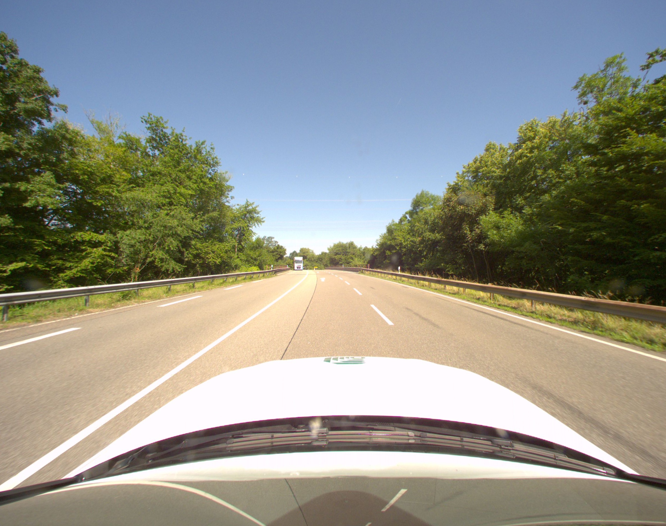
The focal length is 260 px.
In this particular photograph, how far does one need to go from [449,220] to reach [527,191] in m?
5.79

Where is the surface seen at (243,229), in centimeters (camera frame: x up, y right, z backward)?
(564, -1532, -4450)

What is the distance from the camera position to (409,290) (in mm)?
13163

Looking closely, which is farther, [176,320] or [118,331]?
[176,320]

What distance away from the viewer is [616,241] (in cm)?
790

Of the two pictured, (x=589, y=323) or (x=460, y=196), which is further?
(x=460, y=196)

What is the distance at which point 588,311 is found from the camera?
233 inches

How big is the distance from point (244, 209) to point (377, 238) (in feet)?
73.6

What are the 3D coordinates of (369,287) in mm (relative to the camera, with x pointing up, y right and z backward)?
(-1472, 2223, -15419)

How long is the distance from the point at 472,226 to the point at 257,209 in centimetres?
3559

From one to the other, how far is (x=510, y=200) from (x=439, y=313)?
16.1 m

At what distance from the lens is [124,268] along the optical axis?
18.7 meters

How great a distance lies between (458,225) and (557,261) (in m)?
5.98

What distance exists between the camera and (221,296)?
12.3m

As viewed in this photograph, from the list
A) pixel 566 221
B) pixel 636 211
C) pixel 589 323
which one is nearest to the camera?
pixel 589 323

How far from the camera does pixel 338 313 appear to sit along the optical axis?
7789 millimetres

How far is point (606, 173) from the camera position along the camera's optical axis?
8.09 metres

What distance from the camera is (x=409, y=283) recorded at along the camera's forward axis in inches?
676

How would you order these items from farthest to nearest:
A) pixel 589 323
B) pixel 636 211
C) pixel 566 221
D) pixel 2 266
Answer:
1. pixel 2 266
2. pixel 566 221
3. pixel 636 211
4. pixel 589 323

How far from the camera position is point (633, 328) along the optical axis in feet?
17.1

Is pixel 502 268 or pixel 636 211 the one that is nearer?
pixel 636 211

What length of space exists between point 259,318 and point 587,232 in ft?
37.0

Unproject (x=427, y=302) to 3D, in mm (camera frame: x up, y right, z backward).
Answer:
(-1435, 3507, -9392)
